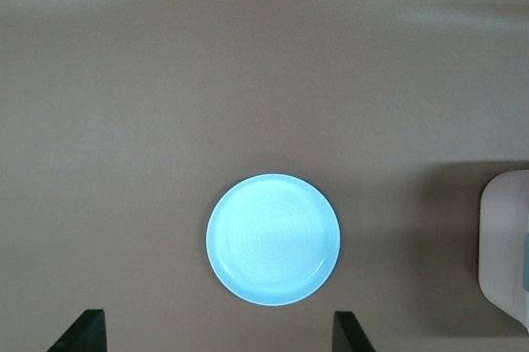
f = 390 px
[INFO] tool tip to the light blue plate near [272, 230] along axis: 38.7 centimeters.
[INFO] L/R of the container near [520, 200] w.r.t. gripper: Right.
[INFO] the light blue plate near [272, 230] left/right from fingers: Right: 5.1 centimeters.
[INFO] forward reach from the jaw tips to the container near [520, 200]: 28.6 centimeters.
